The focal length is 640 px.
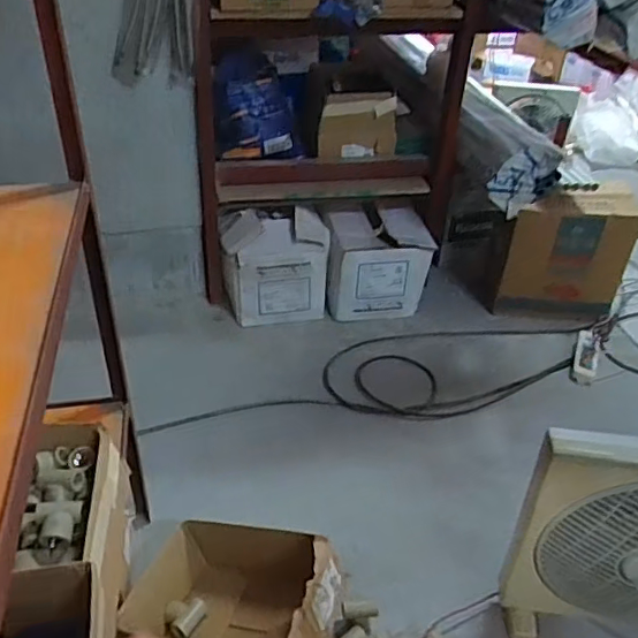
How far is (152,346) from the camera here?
5.316ft

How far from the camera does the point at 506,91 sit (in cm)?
220.9

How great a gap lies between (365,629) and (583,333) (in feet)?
3.08

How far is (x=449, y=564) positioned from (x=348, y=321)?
2.268ft

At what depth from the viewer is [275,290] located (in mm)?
1674

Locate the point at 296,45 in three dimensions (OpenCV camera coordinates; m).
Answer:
(-0.056, -0.686, 1.613)

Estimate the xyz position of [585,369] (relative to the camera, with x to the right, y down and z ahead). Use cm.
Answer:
(64.8, 12.2, 156.1)

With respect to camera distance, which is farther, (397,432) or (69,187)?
(397,432)

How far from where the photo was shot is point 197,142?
1.50m

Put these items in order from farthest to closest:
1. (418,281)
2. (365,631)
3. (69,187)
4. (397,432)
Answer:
(418,281)
(397,432)
(365,631)
(69,187)

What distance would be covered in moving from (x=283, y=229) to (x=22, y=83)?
0.66 m

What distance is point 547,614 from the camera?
1098 millimetres

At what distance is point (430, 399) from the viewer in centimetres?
158.7

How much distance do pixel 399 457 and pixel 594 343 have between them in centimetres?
59.3

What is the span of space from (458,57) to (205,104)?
57.4 centimetres

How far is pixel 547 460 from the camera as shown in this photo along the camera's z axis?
0.91 m

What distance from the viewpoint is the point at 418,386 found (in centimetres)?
161.9

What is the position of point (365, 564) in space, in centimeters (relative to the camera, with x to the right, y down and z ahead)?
(9.5, 50.1, 131.0)

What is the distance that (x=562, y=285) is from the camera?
1640 millimetres

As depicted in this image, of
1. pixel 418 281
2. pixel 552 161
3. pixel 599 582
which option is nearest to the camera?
pixel 599 582

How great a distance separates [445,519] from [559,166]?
780mm

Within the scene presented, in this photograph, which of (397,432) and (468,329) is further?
(468,329)

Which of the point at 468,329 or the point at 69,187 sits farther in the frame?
the point at 468,329
